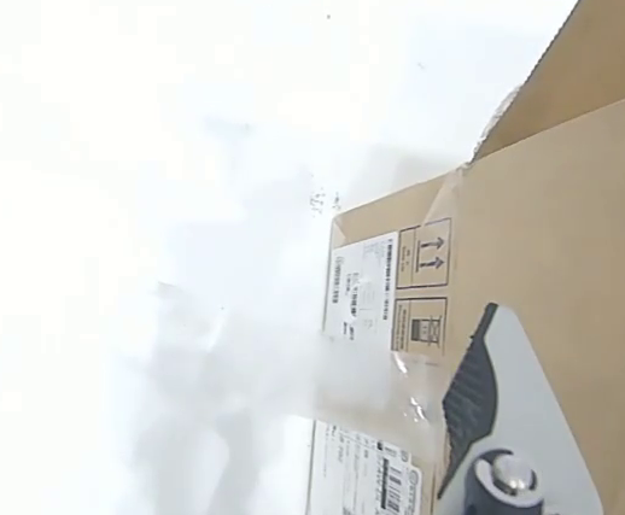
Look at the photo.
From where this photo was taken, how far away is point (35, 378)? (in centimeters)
35.3 cm

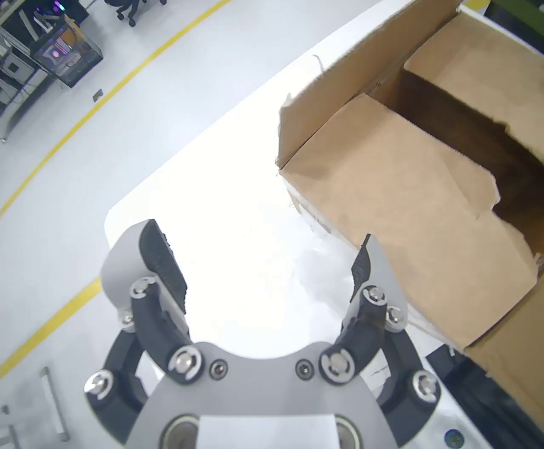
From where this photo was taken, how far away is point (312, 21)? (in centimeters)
127.9 cm

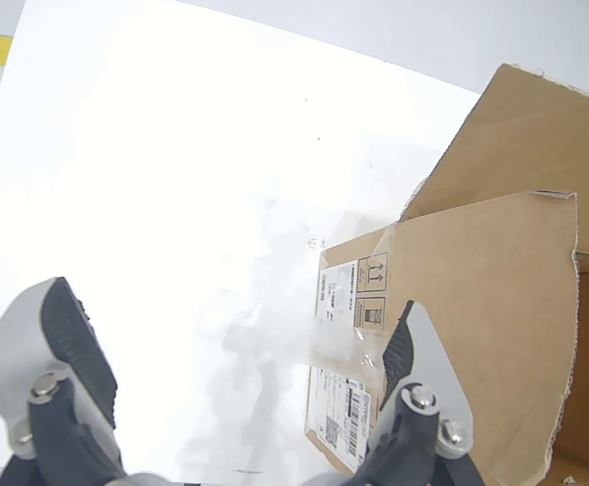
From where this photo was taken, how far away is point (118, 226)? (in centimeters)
36.1 cm

